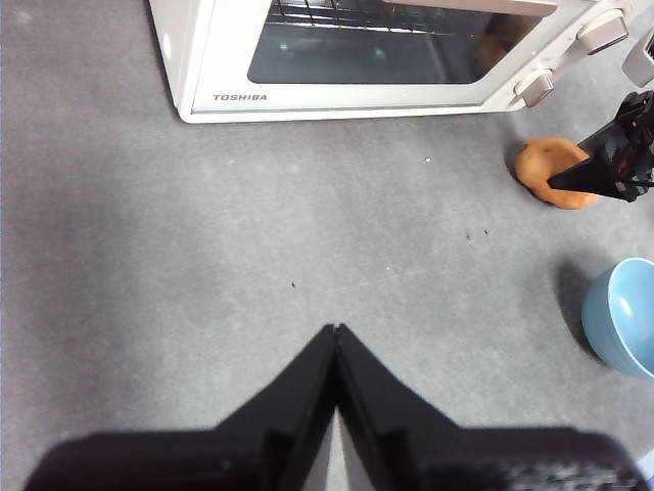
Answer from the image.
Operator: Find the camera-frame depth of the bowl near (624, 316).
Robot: 49.0 cm
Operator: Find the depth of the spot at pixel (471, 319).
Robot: 42.9 cm
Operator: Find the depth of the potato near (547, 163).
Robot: 48.8 cm
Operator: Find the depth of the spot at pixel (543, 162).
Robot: 48.9 cm
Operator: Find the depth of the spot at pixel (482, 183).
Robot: 49.3 cm
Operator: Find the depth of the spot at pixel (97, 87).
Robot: 36.3 cm
